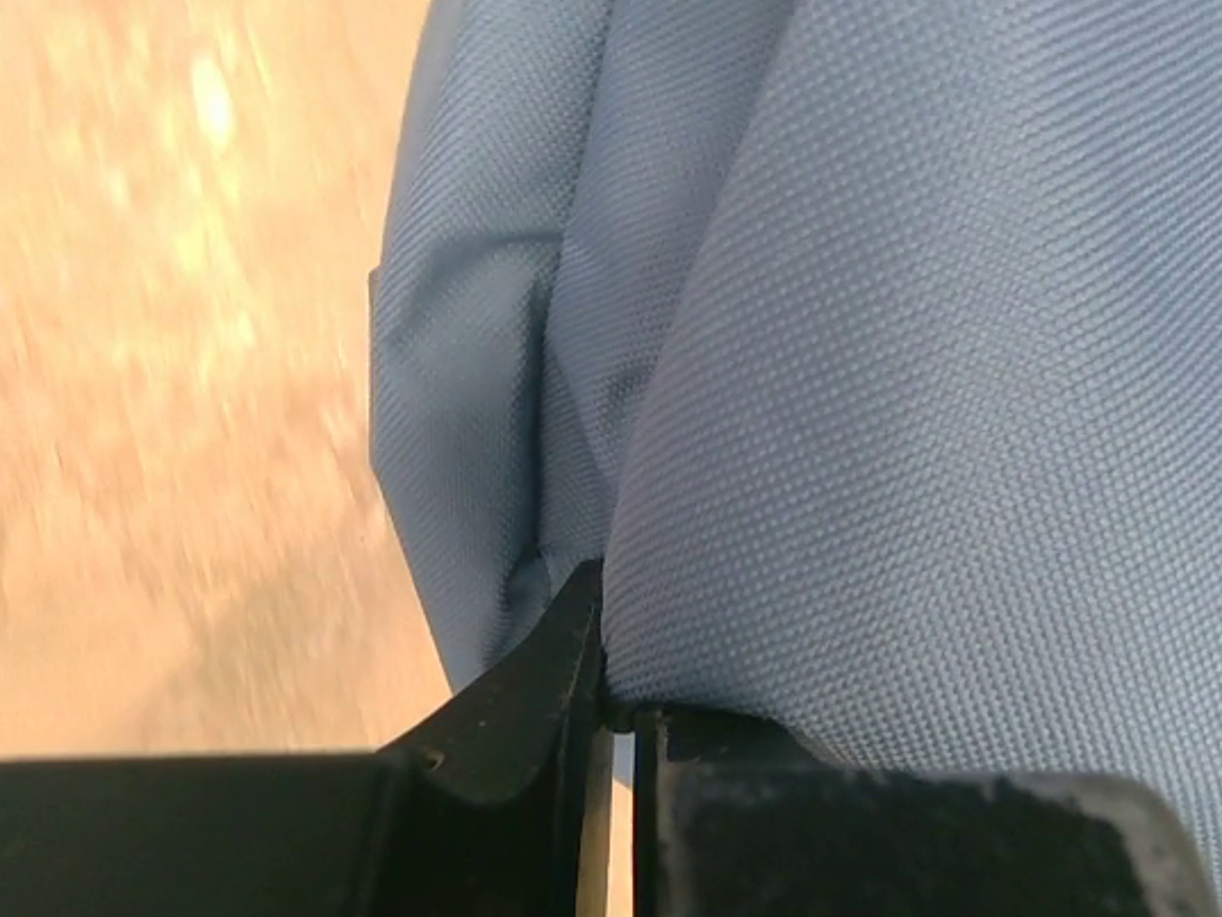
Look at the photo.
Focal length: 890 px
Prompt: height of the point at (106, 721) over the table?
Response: 0.0 inches.

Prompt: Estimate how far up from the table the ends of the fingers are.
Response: 3.0 inches.

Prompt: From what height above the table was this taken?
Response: 8.4 inches.

